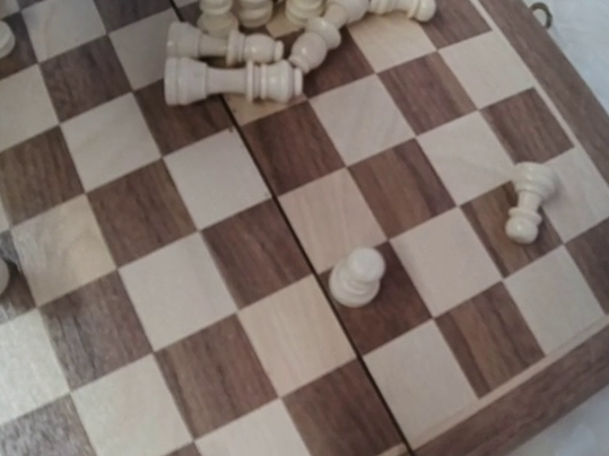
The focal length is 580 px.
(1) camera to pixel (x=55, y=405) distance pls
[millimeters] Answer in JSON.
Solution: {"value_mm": 171}
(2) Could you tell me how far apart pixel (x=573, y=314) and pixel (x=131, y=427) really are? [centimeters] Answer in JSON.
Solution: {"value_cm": 15.5}
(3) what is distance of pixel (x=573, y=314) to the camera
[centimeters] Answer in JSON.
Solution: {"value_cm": 19.3}
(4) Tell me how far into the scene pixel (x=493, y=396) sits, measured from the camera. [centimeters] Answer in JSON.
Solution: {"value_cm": 18.1}
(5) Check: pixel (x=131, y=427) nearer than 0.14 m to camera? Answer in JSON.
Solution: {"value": false}
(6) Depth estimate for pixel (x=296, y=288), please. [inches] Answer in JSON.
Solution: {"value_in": 7.4}
